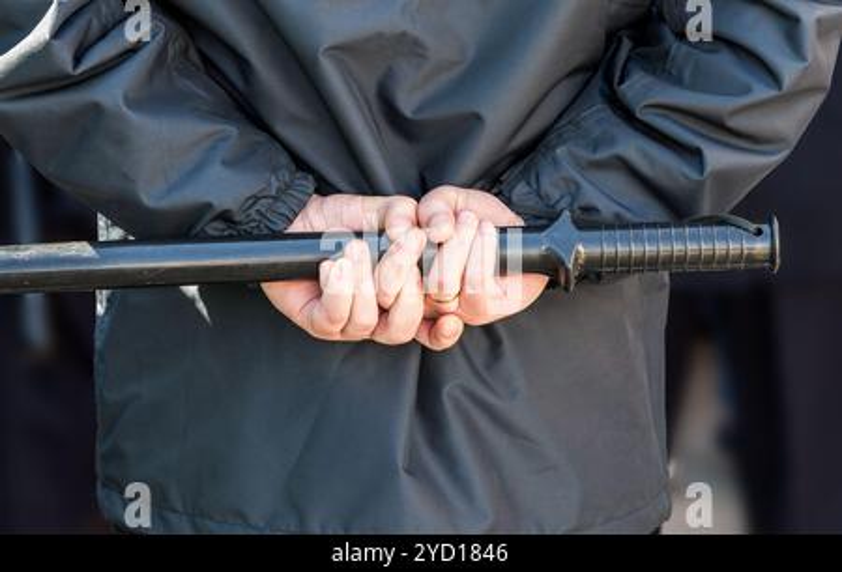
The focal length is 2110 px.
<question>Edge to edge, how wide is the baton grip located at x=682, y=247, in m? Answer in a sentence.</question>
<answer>A gripper closing on the baton grip located at x=682, y=247 needs an opening of about 0.034 meters.</answer>
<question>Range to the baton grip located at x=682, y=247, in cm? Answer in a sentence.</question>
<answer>The depth of the baton grip located at x=682, y=247 is 151.5 centimeters.</answer>
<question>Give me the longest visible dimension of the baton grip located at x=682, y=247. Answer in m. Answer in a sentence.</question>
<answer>Lengthwise, the baton grip located at x=682, y=247 comes in at around 0.143 meters.</answer>
